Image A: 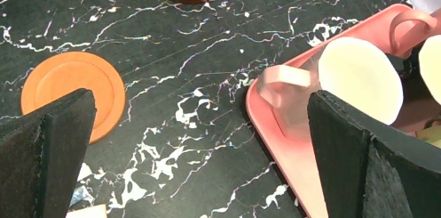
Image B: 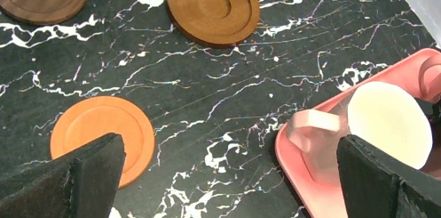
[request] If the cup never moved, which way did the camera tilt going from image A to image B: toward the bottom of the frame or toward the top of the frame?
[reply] toward the top of the frame
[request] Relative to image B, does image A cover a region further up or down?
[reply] down
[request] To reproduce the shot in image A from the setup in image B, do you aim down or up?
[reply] down
